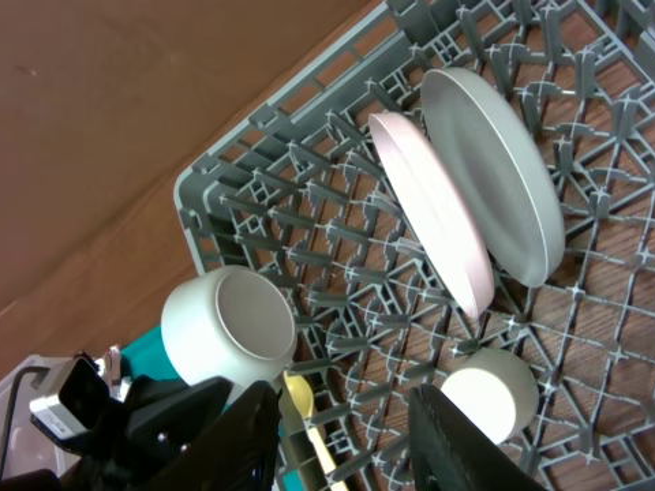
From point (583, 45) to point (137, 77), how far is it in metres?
0.491

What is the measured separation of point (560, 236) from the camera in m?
0.271

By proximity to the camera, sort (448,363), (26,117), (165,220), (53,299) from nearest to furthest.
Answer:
(448,363) < (26,117) < (165,220) < (53,299)

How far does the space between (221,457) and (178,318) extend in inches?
12.12

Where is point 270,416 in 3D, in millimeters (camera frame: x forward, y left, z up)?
(94, 12, -36)

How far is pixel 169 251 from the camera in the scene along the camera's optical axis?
68.3 cm

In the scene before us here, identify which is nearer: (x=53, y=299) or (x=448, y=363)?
(x=448, y=363)

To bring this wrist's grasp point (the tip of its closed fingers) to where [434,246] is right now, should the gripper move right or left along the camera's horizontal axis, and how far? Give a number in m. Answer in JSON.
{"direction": "right", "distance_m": 0.099}

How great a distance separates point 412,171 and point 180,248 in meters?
0.477

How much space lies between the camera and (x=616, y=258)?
0.374 meters

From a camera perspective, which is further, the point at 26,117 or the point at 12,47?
the point at 26,117

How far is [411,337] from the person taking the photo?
46.6 cm

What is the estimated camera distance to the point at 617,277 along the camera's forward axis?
0.376m

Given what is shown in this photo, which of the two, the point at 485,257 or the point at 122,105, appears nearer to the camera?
the point at 485,257

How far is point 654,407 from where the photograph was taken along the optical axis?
346 millimetres

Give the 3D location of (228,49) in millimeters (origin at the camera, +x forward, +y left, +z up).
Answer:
(549, 122, 242)

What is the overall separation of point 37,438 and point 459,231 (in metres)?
0.835

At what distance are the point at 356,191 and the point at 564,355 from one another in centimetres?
27.6

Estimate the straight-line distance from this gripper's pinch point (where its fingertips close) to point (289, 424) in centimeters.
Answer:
40.3

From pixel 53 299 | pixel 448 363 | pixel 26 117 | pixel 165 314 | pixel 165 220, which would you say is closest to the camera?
pixel 165 314

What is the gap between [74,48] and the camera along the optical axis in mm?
472

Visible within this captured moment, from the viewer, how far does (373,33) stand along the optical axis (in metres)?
0.472

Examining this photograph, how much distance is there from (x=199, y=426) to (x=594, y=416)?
0.327m

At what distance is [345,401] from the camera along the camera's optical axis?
1.612 feet

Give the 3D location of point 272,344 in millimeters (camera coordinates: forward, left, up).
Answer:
(363, 45, -81)

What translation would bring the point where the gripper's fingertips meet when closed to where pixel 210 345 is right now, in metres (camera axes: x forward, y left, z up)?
(0.241, 0.090, -0.041)

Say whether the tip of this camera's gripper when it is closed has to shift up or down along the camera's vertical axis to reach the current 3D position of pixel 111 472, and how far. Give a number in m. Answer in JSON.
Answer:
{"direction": "down", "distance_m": 0.125}
